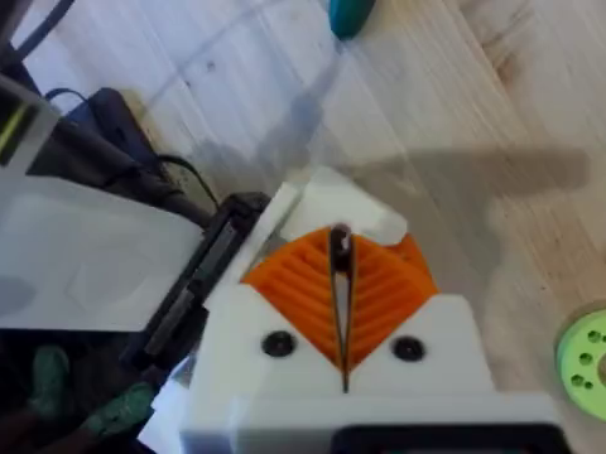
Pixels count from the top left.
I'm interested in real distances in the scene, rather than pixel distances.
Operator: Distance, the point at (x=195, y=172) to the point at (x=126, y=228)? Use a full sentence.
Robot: Between the point at (x=195, y=172) and the point at (x=126, y=228), the distance is 24 centimeters.
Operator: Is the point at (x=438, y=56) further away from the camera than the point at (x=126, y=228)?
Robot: yes
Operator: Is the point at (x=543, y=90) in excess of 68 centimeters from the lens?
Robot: no
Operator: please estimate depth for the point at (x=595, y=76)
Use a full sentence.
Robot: The distance from the camera to the point at (x=595, y=76) is 34 centimeters.
